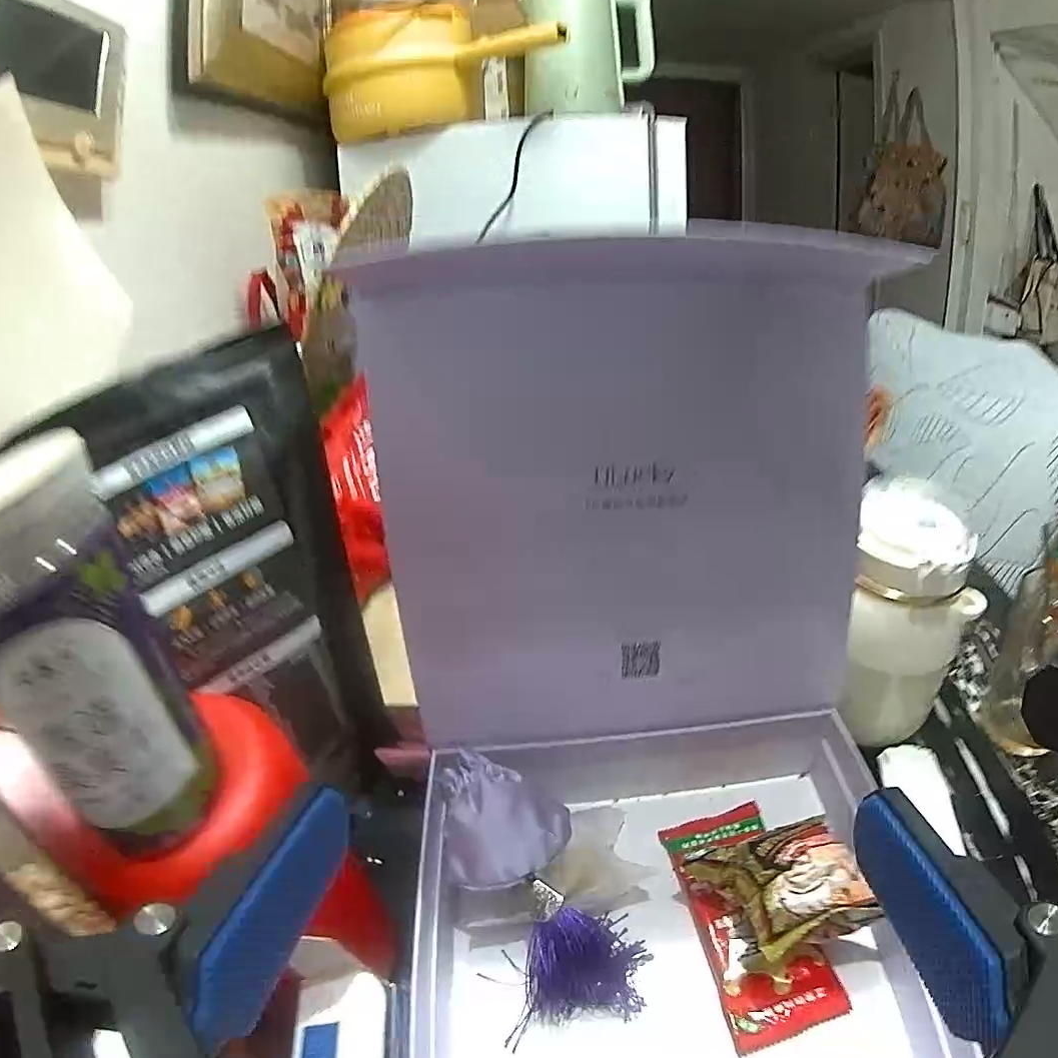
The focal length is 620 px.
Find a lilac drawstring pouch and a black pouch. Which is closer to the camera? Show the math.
Lilac drawstring pouch: at (498, 830), depth ~ 25.4 cm
Black pouch: at (238, 494), depth ~ 22.2 cm
Compare the depths: 22.2 < 25.4
Closer: black pouch
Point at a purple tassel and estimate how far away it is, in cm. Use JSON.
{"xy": [579, 965], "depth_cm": 23.3}
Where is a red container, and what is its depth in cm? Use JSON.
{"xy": [268, 765], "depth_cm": 18.3}
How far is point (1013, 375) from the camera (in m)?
0.542
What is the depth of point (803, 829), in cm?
25.1
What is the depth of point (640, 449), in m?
0.249
